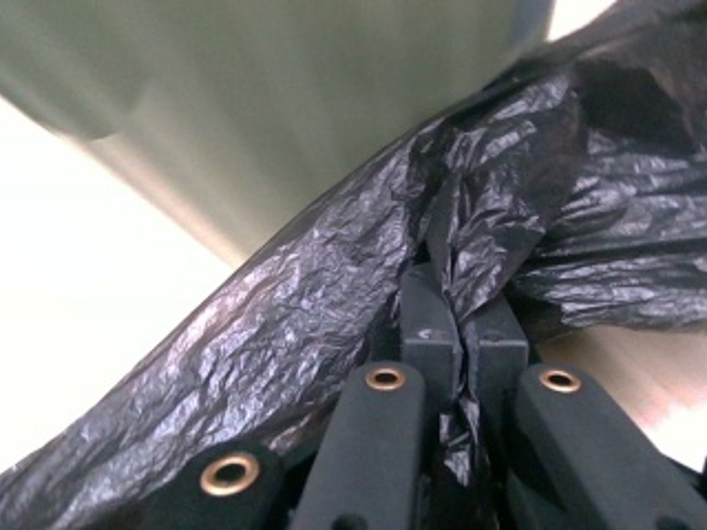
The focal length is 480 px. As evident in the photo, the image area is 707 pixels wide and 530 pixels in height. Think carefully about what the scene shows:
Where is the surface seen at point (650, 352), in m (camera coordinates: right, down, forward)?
(0.092, 0.027, 0.140)

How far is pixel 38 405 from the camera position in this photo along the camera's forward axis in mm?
188

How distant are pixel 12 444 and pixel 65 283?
66 millimetres

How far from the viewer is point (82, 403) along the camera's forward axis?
18.4 centimetres

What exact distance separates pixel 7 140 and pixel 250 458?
29.5cm

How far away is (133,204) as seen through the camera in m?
0.23

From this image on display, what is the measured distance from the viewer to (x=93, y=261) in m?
0.22

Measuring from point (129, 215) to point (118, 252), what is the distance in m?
0.02

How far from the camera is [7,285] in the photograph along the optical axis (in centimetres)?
22.4

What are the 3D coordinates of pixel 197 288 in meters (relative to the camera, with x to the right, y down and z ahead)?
(-0.062, 0.009, 0.198)

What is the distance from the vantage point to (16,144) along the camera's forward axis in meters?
0.28

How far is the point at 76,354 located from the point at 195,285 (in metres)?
0.05

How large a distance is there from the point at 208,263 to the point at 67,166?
0.369ft

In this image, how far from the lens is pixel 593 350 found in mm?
147

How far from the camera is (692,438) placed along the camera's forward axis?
0.13 metres

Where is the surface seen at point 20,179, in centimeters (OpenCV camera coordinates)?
(-16.9, -4.4, 26.0)

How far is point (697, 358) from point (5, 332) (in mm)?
259

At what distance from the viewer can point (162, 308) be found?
0.20 m
